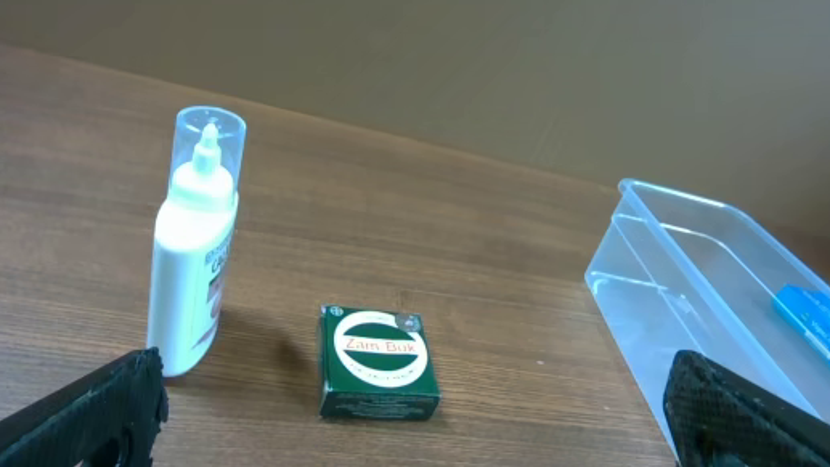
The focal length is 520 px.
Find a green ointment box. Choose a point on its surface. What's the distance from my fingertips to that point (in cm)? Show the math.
Where the fingertips would meet: pixel (414, 376), depth ~ 9.5 cm
Green ointment box: pixel (379, 385), depth ~ 27.8 cm
Forward = object depth - fingertip depth = 27.8 - 9.5 = 18.3 cm
Right of the fingertips ~ -2.1 cm
Down from the fingertips ~ 7.0 cm
Distance = sqrt(forward**2 + right**2 + down**2) = sqrt(18.3**2 + (-2.1)**2 + 7.0**2) = 19.7 cm
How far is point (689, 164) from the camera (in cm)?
68.6
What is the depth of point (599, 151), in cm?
66.7
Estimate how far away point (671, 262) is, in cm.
36.9
